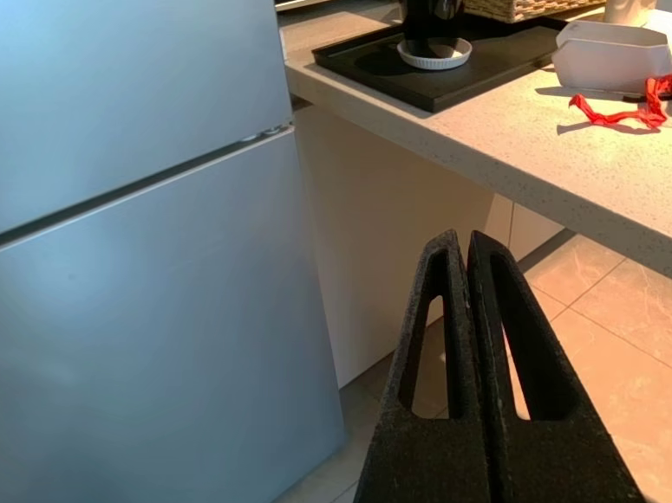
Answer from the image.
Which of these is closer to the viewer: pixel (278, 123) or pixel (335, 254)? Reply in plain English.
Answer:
I'd say pixel (278, 123).
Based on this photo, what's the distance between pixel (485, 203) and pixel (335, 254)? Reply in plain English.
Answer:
Looks like 45.5 cm.
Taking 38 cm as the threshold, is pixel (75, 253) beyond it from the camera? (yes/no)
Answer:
Yes.
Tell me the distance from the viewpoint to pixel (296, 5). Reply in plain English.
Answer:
I'd estimate 102.0 cm.
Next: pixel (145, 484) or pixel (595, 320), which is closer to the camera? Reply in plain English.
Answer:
Pixel (145, 484), by the look of it.
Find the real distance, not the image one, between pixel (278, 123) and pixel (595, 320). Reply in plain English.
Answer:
About 110.6 cm.
